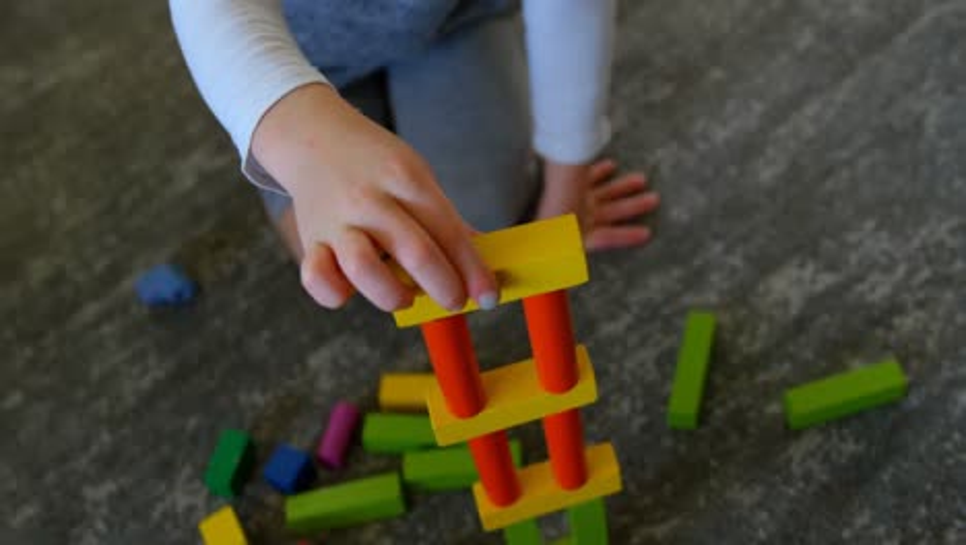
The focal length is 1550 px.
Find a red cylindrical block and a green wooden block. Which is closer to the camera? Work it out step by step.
Red cylindrical block: at (552, 341), depth ≈ 65.4 cm
Green wooden block: at (845, 395), depth ≈ 85.9 cm
Compare the depths: 65.4 < 85.9
Closer: red cylindrical block
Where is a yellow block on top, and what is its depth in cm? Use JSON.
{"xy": [517, 265], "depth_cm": 61.7}
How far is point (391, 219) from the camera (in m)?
0.616
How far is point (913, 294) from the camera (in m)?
0.915
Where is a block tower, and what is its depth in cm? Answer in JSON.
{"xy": [519, 385], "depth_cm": 68.7}
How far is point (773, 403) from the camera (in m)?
0.885
